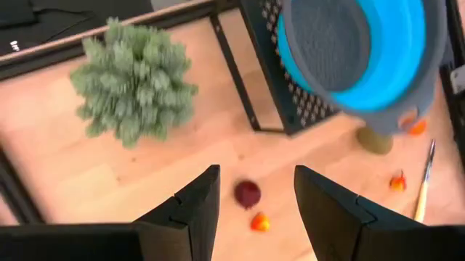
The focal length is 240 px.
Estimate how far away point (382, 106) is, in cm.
25.3
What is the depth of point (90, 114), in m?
0.27
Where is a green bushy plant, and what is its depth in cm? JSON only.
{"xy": [136, 93], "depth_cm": 25.0}
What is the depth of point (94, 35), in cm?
34.8
